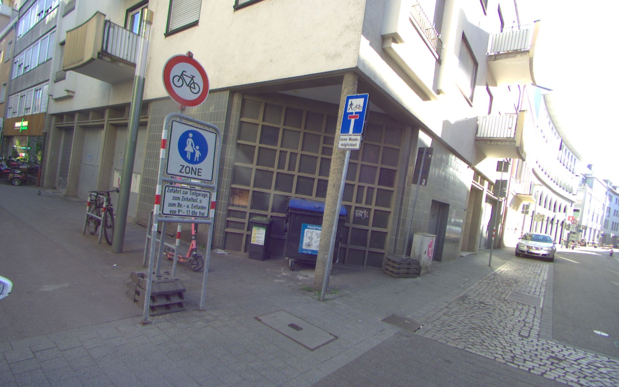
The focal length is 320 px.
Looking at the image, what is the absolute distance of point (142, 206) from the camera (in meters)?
9.52

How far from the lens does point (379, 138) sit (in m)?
7.82

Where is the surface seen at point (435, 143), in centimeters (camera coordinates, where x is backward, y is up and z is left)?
(-879, 156, -343)

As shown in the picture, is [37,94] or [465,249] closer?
[465,249]

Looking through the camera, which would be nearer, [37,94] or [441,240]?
[441,240]

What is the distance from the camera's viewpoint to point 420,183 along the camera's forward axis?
7.47 m

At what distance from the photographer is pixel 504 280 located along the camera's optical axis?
30.7 ft

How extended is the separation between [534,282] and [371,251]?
5728 mm

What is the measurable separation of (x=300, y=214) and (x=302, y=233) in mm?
371

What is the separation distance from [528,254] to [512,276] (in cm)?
894

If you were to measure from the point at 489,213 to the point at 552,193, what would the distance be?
3844cm

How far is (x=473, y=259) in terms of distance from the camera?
13.0 meters

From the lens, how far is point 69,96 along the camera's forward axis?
46.8 ft

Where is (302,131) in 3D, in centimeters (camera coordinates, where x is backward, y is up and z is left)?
(-759, 163, 21)

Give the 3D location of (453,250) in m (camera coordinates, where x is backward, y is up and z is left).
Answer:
(-11.82, -1.72, -5.29)

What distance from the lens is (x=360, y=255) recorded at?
788 cm

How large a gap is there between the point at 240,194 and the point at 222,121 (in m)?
1.69

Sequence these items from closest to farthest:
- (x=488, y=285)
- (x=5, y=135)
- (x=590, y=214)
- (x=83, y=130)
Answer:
(x=488, y=285)
(x=83, y=130)
(x=5, y=135)
(x=590, y=214)

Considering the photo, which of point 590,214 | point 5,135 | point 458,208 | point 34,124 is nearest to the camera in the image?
point 458,208

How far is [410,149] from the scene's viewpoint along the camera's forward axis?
7928 millimetres

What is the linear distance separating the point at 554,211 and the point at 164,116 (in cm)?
5854

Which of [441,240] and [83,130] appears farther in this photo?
[83,130]

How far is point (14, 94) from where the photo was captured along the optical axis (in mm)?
22259
